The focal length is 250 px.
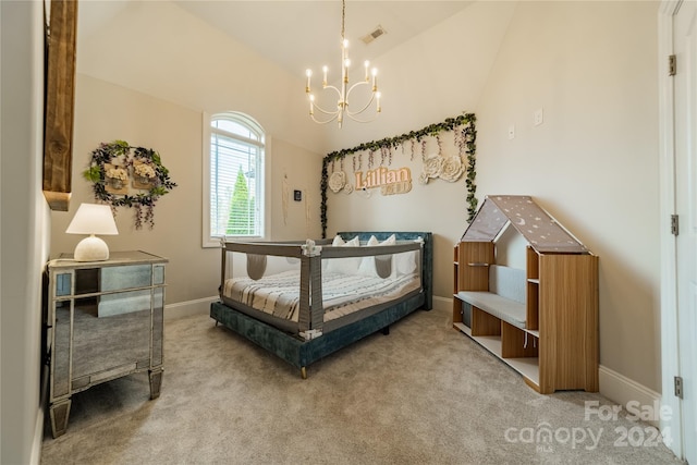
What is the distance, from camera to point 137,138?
2.96 m

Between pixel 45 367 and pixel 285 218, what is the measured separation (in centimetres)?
324

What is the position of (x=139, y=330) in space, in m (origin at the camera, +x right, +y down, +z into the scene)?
(-1.33, 0.63, 1.63)

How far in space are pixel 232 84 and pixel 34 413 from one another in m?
3.65

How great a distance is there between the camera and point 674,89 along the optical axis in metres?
1.33

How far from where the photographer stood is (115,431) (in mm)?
1382

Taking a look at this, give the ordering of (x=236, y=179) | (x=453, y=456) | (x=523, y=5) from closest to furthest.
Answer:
1. (x=453, y=456)
2. (x=523, y=5)
3. (x=236, y=179)

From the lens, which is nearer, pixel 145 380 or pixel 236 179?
pixel 145 380

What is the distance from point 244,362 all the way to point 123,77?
3280mm

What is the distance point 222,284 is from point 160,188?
143 centimetres

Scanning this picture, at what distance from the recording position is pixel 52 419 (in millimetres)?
1320

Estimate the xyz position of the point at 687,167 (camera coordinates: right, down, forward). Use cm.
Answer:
(166, -32, 125)

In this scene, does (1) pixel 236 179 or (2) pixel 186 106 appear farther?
(1) pixel 236 179

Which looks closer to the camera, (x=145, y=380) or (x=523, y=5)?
(x=145, y=380)

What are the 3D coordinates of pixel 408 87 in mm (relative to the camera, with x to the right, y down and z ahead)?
(834, -1999, 3518)

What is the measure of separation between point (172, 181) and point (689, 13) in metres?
4.37

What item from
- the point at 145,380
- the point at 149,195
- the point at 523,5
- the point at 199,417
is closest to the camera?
the point at 199,417

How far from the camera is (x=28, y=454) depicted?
0.96 meters

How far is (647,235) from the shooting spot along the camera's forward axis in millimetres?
1517

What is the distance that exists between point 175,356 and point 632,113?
3793 millimetres

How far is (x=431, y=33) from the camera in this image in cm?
296

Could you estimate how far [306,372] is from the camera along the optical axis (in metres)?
1.97

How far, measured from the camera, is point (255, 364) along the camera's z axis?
2123 mm
